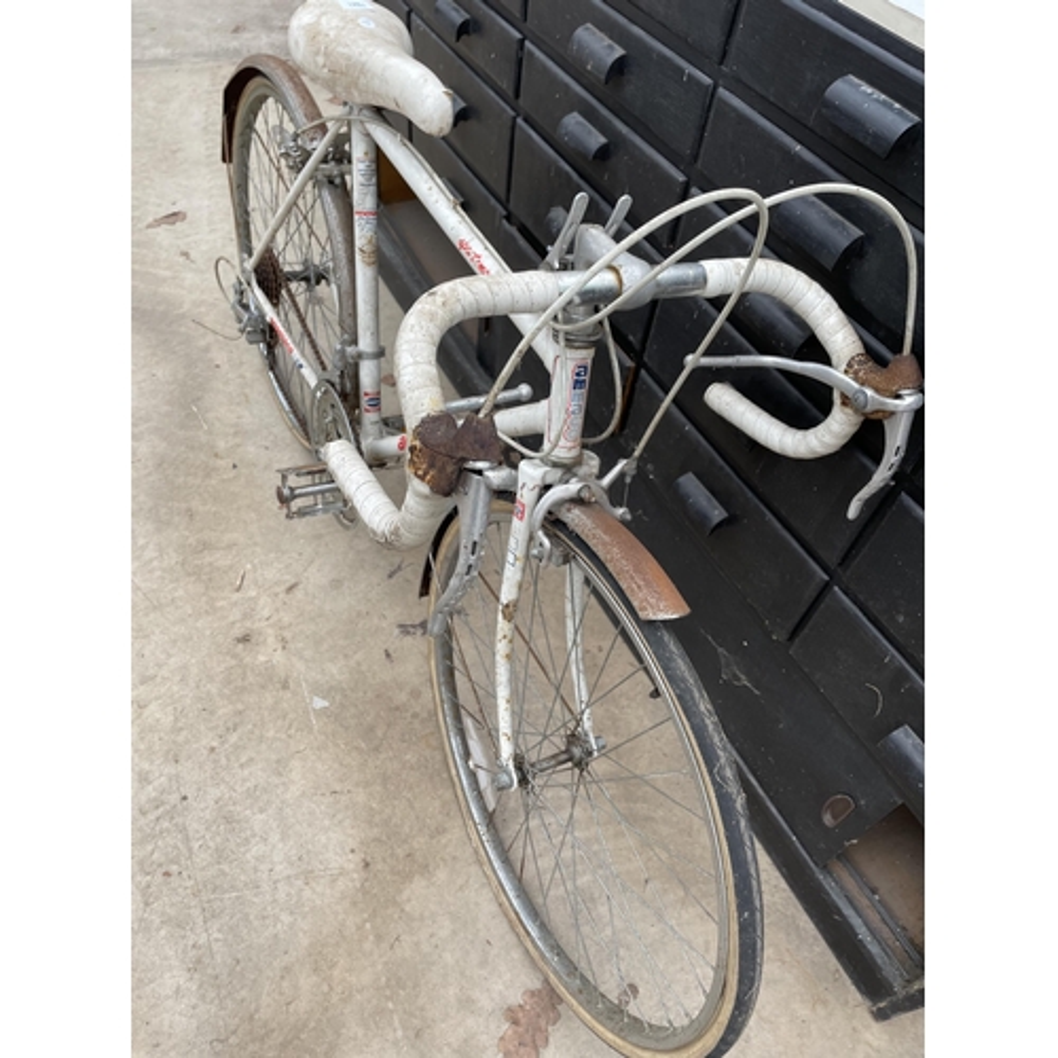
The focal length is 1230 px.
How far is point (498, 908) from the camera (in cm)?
142.4
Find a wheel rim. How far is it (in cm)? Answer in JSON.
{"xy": [595, 815], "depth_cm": 138.3}
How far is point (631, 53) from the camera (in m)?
1.321
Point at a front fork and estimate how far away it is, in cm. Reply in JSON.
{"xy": [525, 551], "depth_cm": 112.8}
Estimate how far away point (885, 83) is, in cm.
104.0
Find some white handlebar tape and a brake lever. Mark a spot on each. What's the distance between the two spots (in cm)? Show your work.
White handlebar tape: pixel (428, 396), depth ~ 95.5 cm
Brake lever: pixel (860, 403), depth ~ 101.0 cm
Difference in the image plane ~ 34.9 cm
Depth difference = 101.0 - 95.5 = 5.5 cm
Distance = sqrt(difference in the image plane**2 + depth difference**2) = sqrt(34.9**2 + 5.5**2) = 35.3 cm
